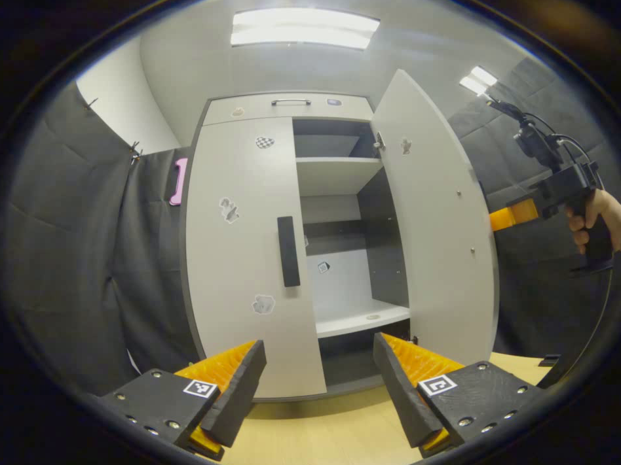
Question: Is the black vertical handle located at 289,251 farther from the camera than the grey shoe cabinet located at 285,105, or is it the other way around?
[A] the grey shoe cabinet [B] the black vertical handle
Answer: [A] the grey shoe cabinet

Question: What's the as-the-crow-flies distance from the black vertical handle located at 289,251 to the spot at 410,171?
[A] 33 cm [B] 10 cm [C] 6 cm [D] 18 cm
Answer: [A] 33 cm

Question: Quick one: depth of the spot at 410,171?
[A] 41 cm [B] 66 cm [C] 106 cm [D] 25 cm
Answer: [A] 41 cm

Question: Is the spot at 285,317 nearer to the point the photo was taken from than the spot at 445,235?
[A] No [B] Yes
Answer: [A] No

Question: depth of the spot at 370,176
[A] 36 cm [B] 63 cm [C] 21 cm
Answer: [B] 63 cm

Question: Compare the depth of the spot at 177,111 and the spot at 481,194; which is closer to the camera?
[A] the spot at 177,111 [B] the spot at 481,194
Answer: [B] the spot at 481,194

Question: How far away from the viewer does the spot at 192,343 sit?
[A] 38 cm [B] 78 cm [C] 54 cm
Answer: [B] 78 cm

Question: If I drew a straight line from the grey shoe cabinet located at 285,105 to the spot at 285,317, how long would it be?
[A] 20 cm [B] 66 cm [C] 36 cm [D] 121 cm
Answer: [B] 66 cm

